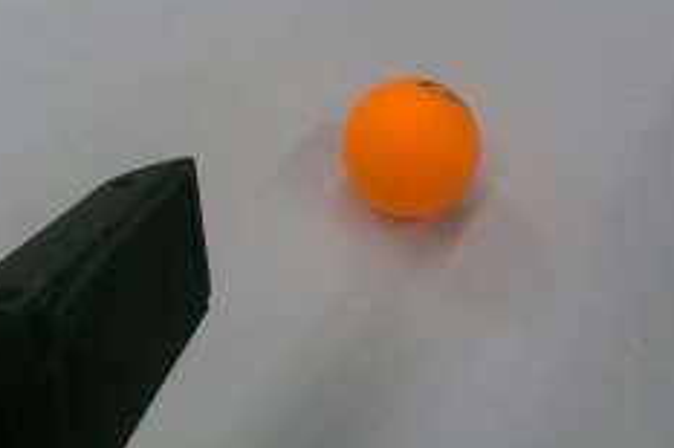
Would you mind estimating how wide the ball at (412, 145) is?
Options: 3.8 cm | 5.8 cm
3.8 cm
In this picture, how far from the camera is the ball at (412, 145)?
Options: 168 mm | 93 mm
168 mm
